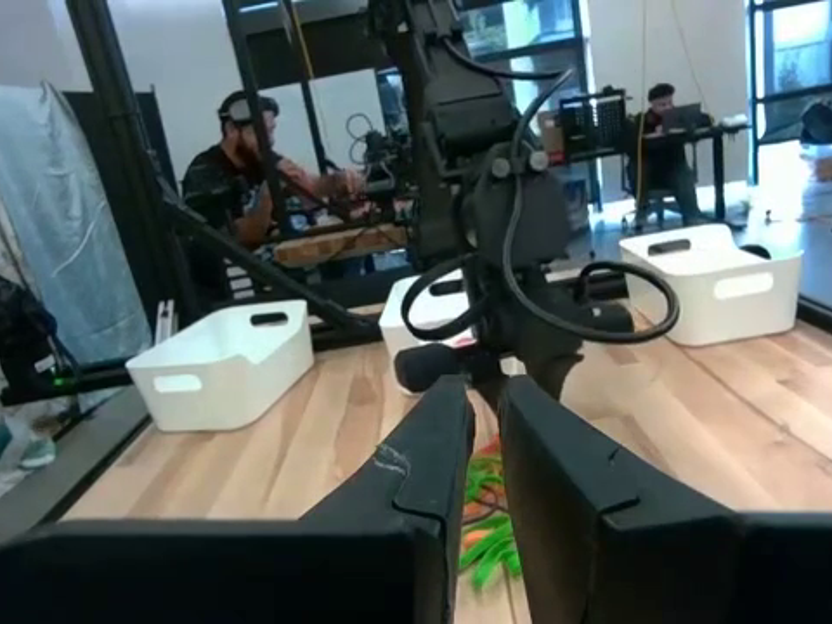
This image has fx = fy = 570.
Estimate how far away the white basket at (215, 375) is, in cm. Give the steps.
True size ≈ 19.6 cm
Opposite edges: (149, 409), (309, 329)
Size in pixels = sqrt((309 - 149)^2 + (409 - 329)^2) = 179 px
Depth = focal length * true size / size in pixels = 570 * 19.6 / 179 = 62.4 cm
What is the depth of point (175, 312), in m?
0.759
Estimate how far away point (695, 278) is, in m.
0.555
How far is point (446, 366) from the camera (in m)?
0.412
